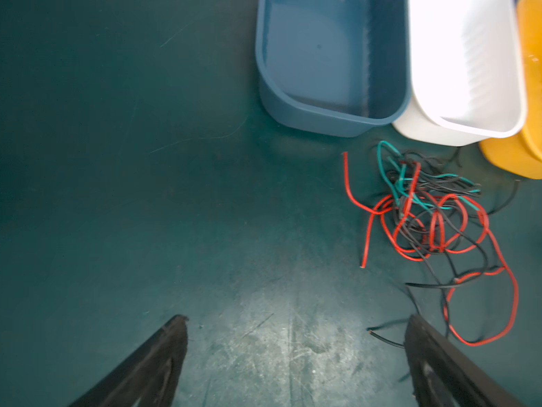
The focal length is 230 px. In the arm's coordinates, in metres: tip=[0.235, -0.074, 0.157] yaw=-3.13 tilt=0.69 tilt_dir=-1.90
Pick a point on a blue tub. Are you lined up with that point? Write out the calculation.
Blue tub: pixel (331, 48)
Where the gripper would land if it went straight down: (253, 280)
Error right in the image ≈ 0.093 m
Error up in the image ≈ 0.266 m
Image right, in the arm's axes = (cos(yaw), sin(yaw)) = (cos(-3.13), sin(-3.13)) = (-1.000, -0.012)
Image up, in the arm's axes = (-sin(yaw), cos(yaw)) = (0.012, -1.000)
Move = error right × image right + error up × image up = 0.093 × (-1.000, -0.012) + 0.266 × (0.012, -1.000) = (-0.090, -0.267) m
Target = tip + move = (0.235, -0.074) + (-0.090, -0.267) = (0.145, -0.341) m
Distance to move = √((-0.090)² + (-0.267)²) = 0.282 m
Lined up (within 0.02 m)? 0.282 ≥ 0.02, so no
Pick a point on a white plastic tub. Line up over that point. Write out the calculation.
White plastic tub: pixel (467, 105)
Where the gripper would land if it went straight down: (253, 280)
Error right in the image ≈ 0.309 m
Error up in the image ≈ 0.220 m
Image right, in the arm's axes = (cos(yaw), sin(yaw)) = (cos(-3.13), sin(-3.13)) = (-1.000, -0.012)
Image up, in the arm's axes = (-sin(yaw), cos(yaw)) = (0.012, -1.000)
Move = error right × image right + error up × image up = 0.309 × (-1.000, -0.012) + 0.220 × (0.012, -1.000) = (-0.306, -0.224) m
Target = tip + move = (0.235, -0.074) + (-0.306, -0.224) = (-0.071, -0.298) m
Distance to move = √((-0.306)² + (-0.224)²) = 0.379 m
Lined up before the move (within 0.02 m)? 0.379 ≥ 0.02, so no
